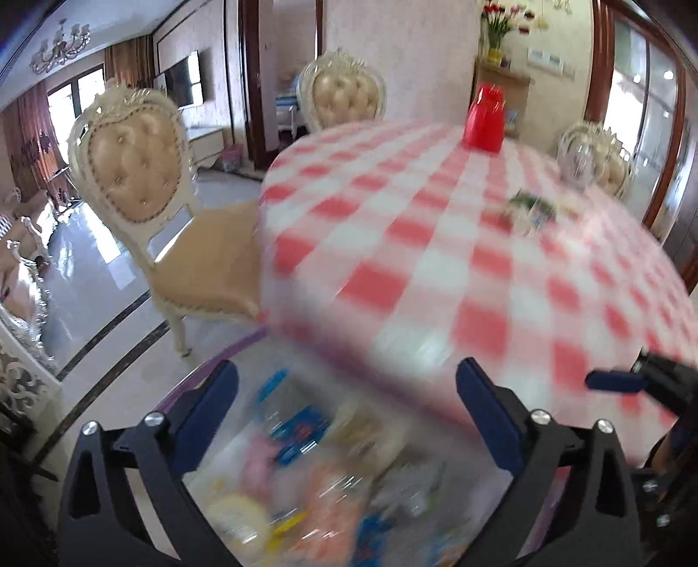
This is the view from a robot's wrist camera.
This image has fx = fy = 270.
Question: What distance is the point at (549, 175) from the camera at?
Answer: 68.3cm

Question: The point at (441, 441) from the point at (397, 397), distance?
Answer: 5.9cm

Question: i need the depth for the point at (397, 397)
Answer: 20.1cm

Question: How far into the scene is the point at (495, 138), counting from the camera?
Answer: 67.8cm

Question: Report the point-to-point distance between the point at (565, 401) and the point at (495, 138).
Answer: 82.0cm

